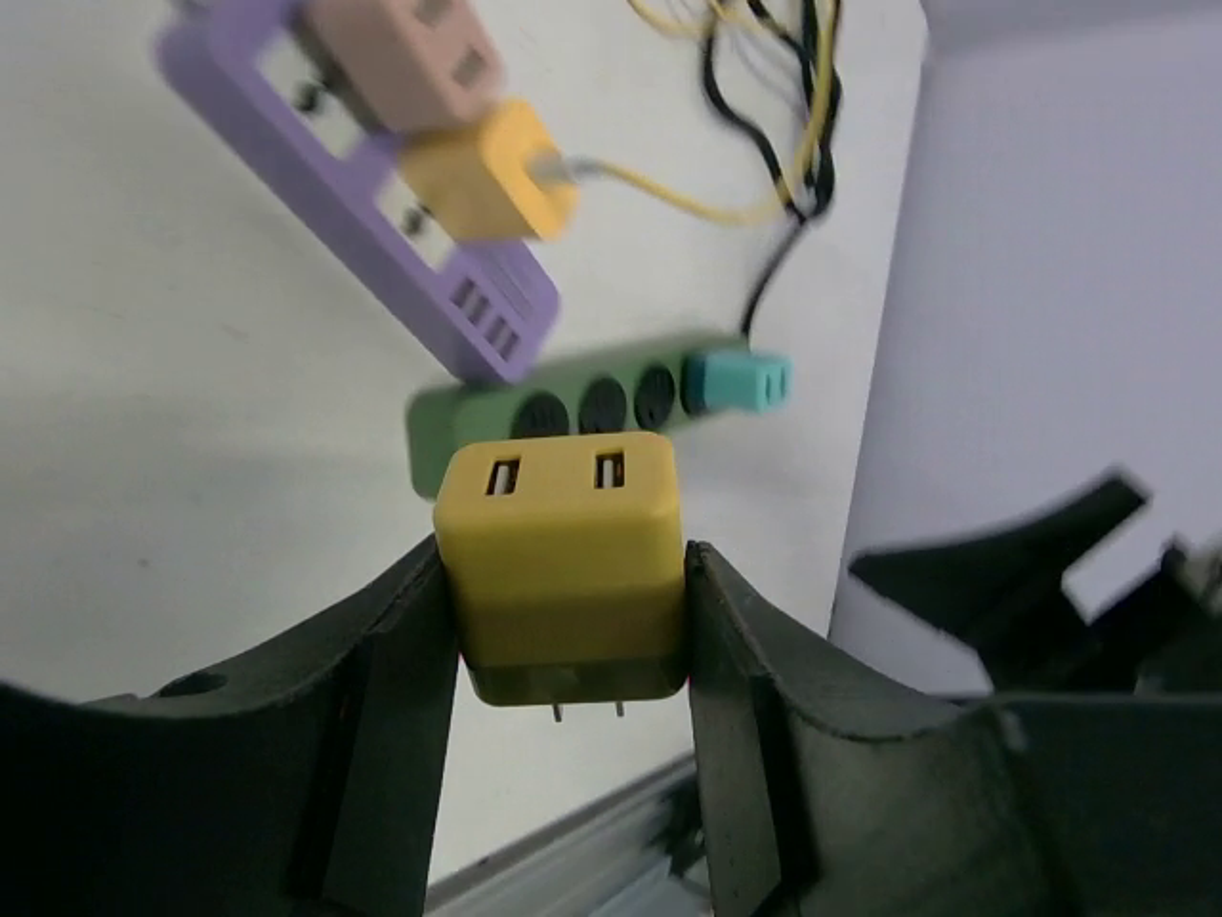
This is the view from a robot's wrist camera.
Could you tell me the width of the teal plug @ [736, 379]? 3.0cm
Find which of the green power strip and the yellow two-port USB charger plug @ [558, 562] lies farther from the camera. The green power strip
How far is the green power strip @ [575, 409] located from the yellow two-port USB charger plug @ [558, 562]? 22.8cm
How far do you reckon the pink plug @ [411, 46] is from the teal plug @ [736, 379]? 24.0cm
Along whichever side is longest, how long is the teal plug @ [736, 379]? 5.7cm
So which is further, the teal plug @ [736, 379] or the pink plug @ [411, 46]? The teal plug
